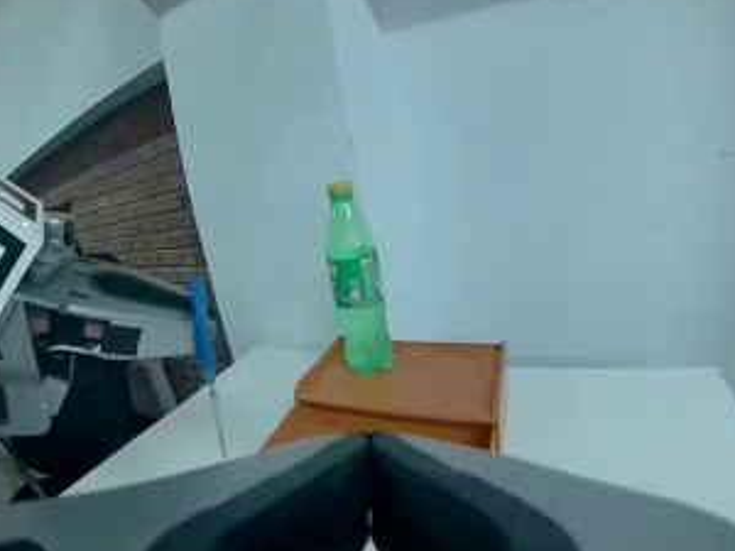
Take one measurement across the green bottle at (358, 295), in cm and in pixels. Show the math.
Actual size ≈ 23.3 cm
Endpoints: (339, 181), (371, 369)
Apparent size = sqrt((371 - 339)^2 + (369 - 181)^2) = 191 px
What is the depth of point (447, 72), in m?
0.61
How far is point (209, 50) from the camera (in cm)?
59.1
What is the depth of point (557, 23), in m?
0.51
